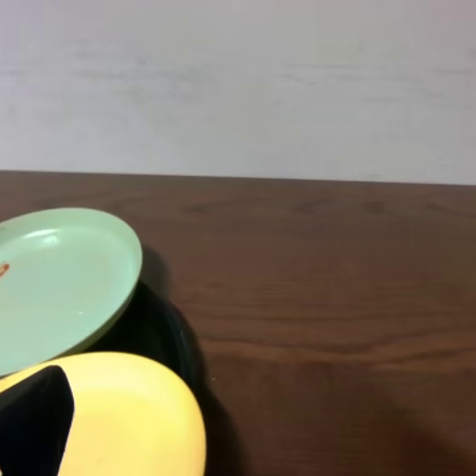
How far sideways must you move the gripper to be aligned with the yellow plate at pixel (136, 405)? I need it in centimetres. Left 7.9 centimetres.
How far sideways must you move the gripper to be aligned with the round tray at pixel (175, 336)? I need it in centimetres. Left 7.0 centimetres.
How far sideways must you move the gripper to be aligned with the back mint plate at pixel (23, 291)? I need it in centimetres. Left 20.8 centimetres.
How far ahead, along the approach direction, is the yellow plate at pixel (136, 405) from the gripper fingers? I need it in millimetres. 116 millimetres.
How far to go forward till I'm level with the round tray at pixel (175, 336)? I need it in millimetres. 183 millimetres.
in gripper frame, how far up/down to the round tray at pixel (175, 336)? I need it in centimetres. Down 12.6 centimetres.
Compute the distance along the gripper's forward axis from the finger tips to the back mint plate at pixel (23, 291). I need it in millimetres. 232 millimetres.
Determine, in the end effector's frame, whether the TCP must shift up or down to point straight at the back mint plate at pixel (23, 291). Down.
